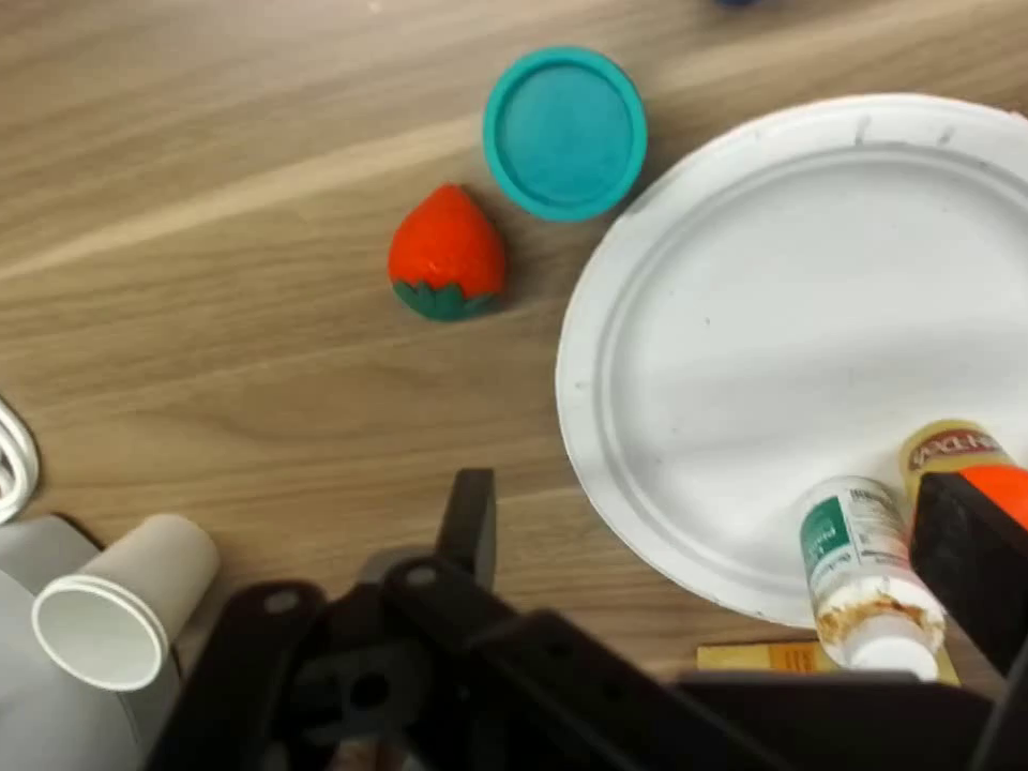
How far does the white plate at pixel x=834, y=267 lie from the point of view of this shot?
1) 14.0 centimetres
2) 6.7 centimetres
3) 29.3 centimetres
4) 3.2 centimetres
3
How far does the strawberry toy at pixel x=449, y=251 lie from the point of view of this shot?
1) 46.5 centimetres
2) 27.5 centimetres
2
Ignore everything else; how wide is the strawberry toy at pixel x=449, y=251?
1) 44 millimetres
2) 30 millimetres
1
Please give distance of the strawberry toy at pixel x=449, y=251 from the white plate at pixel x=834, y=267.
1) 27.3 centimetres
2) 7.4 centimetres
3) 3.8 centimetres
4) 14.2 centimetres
4
